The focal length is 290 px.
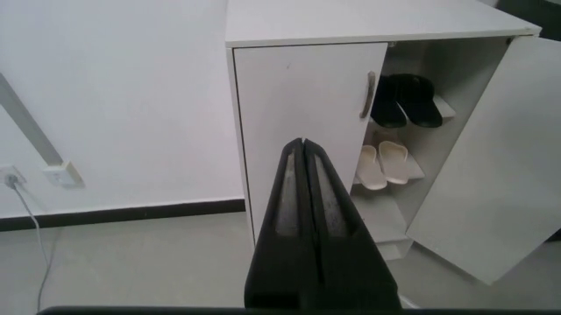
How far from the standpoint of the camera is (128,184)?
969mm

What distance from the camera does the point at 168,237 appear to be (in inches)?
41.05

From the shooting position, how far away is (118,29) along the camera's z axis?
645mm

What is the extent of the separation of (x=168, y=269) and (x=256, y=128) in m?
0.70

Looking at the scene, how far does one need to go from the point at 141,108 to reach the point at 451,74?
30.81 inches

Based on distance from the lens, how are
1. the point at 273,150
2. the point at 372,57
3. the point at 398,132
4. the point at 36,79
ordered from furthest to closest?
the point at 398,132, the point at 36,79, the point at 273,150, the point at 372,57

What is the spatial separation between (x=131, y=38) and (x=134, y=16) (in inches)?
2.08

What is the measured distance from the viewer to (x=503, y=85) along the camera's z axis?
20.72 inches

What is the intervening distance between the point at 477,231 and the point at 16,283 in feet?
4.55

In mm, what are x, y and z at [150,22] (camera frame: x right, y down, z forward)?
(-286, -309, 642)

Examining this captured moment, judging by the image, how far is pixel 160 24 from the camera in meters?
0.65

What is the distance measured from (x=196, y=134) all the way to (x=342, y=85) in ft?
1.69

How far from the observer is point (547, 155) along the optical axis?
54.0 cm

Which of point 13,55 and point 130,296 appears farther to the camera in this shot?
point 130,296

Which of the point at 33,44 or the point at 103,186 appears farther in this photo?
the point at 103,186

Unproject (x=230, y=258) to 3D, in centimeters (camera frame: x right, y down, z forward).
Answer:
(-16.5, 33.8, 99.3)

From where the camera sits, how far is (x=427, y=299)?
0.92 meters

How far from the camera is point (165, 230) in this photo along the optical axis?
106.1 centimetres

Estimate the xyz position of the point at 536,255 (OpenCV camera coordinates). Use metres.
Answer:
(0.917, 0.341, 1.023)

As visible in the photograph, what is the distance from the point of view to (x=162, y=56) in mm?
695

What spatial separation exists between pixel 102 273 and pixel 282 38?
3.188ft

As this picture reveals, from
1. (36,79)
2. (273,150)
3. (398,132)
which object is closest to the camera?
(273,150)

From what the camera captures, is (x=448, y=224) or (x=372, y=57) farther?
(x=448, y=224)
